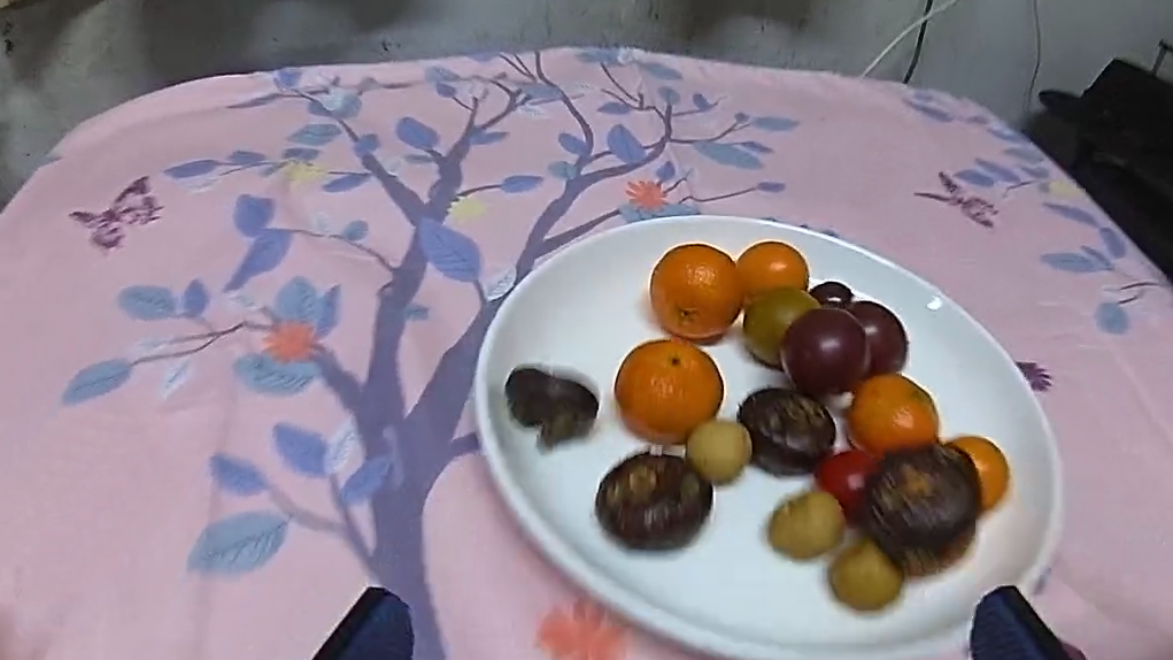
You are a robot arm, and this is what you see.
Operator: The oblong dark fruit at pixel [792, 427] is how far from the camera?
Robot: 28.6 centimeters
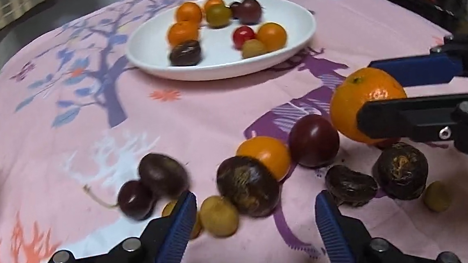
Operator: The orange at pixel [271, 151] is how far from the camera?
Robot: 16.6 centimeters
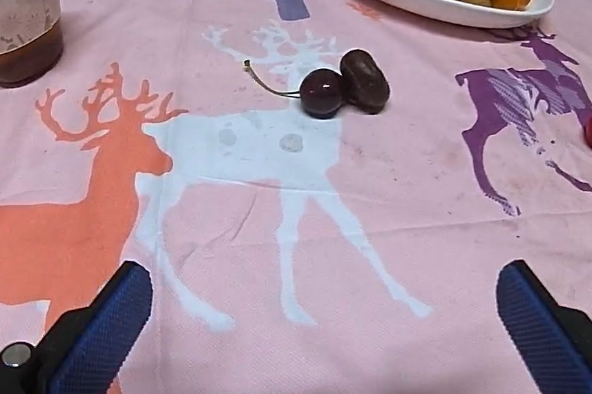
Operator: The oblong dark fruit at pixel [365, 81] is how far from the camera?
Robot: 24.6 centimeters
